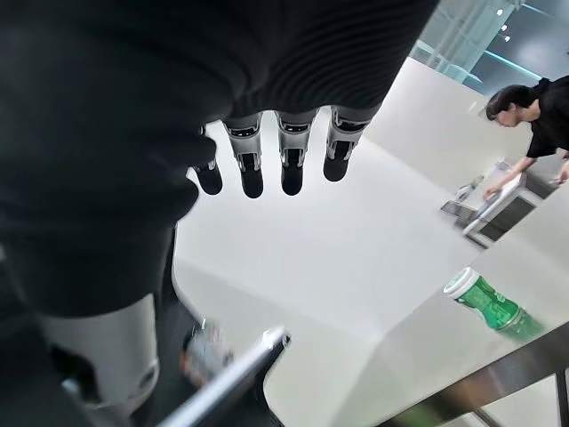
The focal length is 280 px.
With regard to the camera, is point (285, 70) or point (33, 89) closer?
point (33, 89)

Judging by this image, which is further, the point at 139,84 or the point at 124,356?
the point at 124,356

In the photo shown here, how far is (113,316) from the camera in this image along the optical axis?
0.060m

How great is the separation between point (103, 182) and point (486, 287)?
0.430 metres

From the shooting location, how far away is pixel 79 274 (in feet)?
0.176

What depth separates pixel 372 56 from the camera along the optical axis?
0.064 m

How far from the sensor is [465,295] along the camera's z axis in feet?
1.167

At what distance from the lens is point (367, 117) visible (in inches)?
4.37

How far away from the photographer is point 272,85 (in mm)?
68

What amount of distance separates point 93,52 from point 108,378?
0.221 feet

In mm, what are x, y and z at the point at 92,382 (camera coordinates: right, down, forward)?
(-41, 36, 65)

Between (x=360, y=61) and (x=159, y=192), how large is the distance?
5.3cm

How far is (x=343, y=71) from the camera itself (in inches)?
2.62

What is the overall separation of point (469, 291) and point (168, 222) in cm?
40.6

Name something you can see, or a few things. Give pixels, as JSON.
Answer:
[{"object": "person", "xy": [533, 112]}]

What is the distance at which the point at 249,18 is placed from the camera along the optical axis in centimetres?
4.9

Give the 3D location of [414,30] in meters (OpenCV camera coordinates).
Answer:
(0.031, -0.042, 0.060)
